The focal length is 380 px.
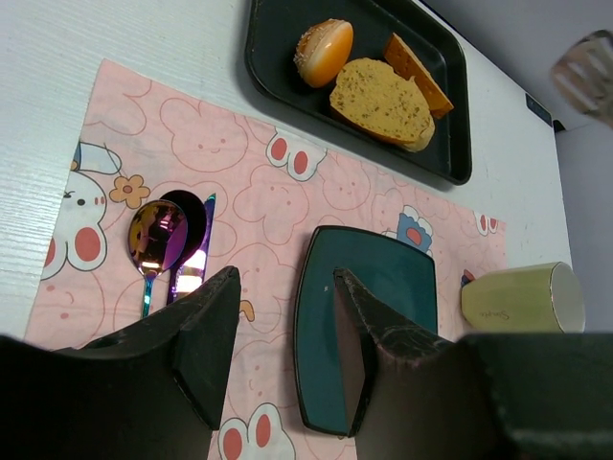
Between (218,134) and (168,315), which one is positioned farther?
(218,134)

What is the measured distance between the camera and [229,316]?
137mm

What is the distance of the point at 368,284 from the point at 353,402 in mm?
264

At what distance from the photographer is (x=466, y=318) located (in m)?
0.470

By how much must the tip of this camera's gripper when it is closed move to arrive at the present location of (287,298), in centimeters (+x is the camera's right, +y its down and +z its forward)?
(-0.5, 3.9, 17.7)

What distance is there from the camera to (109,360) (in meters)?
0.052

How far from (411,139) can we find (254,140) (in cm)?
16.9

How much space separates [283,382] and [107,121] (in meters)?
0.246

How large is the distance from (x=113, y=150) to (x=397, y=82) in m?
0.293

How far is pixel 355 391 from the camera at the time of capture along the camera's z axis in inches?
3.90

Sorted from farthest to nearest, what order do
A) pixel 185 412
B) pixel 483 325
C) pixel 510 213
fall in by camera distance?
1. pixel 510 213
2. pixel 483 325
3. pixel 185 412

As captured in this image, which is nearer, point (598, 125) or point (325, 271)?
point (325, 271)

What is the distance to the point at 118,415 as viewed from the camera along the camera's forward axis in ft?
0.192

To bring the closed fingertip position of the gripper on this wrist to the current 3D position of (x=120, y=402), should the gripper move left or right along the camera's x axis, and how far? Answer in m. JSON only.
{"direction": "left", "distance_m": 0.022}

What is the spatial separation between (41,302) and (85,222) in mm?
57

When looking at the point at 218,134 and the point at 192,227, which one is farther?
the point at 218,134

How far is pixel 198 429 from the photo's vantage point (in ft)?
0.318

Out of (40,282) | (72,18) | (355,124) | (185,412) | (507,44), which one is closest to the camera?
(185,412)

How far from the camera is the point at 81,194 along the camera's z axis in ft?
0.838

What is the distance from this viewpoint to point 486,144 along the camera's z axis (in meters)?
0.597

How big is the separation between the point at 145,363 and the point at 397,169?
16.83 inches

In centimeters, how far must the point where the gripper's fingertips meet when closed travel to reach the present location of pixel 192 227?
15.1

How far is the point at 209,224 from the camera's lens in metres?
0.302

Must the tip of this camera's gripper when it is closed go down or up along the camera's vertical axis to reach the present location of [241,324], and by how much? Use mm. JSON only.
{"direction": "down", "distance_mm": 55}

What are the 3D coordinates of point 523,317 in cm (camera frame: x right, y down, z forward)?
(24.3, 9.1, 40.4)

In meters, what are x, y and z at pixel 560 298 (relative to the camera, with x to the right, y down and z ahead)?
(0.287, 0.071, 0.409)

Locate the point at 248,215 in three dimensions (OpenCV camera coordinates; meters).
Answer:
(-0.044, -0.016, 0.324)
